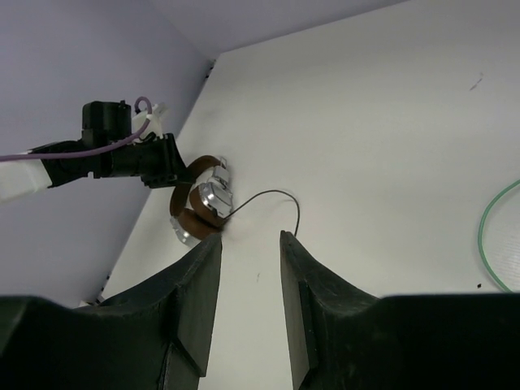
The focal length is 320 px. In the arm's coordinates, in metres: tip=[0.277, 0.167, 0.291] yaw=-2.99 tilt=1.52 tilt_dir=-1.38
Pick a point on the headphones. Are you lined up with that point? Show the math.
Headphones: at (212, 197)
Going straight down, the gripper lands at: (417, 339)
Offset right in the image: about -0.240 m
Offset up in the image: about 0.243 m
Image right, in the arm's axes = (cos(yaw), sin(yaw)) = (cos(-2.99), sin(-2.99)) = (-0.989, -0.151)
Image up, in the arm's axes = (-sin(yaw), cos(yaw)) = (0.151, -0.989)
Move = offset right * image right + offset up * image up = -0.240 * (-0.989, -0.151) + 0.243 * (0.151, -0.989) = (0.274, -0.204) m
New position = tip + move = (0.277, 0.167) + (0.274, -0.204) = (0.551, -0.037) m
Length of the move = sqrt(0.274^2 + (-0.204)^2) = 0.342 m
Lined up (within 0.02 m)? 0.342 >= 0.02, so no
